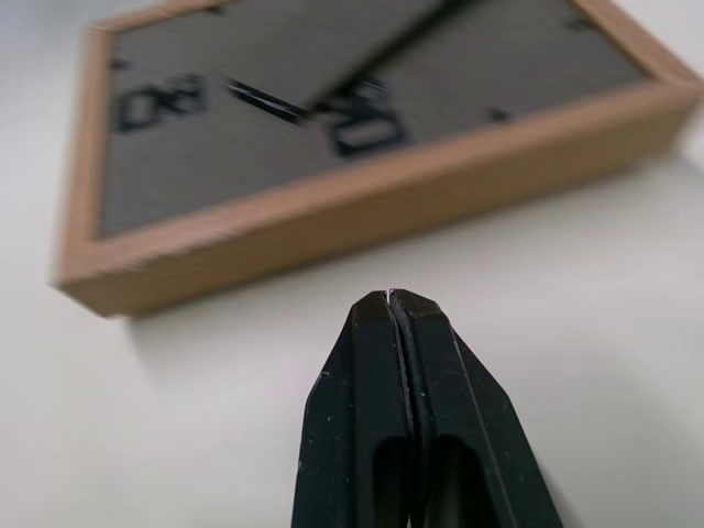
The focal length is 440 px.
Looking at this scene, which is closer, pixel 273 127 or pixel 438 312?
pixel 438 312

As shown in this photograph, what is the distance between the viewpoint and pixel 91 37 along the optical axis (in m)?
0.19

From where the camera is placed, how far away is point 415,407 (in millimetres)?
62

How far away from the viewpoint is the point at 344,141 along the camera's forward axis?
0.13m

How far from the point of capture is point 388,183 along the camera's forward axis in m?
0.12

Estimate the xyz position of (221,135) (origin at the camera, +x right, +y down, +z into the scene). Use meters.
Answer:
(-0.040, -0.041, 0.140)

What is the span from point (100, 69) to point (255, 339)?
133 mm

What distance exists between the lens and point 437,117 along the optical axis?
126mm

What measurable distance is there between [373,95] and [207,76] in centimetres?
6.6

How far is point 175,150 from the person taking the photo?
13.9cm

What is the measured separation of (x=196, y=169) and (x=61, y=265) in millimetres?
45

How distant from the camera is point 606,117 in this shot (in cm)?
11.6

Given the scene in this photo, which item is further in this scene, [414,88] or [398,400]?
[414,88]

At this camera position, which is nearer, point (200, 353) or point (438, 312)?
point (438, 312)

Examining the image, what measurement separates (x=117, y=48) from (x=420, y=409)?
0.649 ft

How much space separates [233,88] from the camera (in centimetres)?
15.3

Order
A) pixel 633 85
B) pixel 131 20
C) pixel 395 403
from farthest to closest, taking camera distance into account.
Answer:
pixel 131 20 → pixel 633 85 → pixel 395 403

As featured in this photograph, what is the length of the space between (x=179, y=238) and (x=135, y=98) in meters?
0.08

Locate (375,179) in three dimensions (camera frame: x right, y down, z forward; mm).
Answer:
(8, -22, 116)

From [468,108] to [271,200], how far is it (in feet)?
0.21

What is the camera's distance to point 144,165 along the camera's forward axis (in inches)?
5.38

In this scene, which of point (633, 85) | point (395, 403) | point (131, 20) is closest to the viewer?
point (395, 403)

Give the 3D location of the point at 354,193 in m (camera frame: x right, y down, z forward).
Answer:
(0.002, -0.019, 0.115)
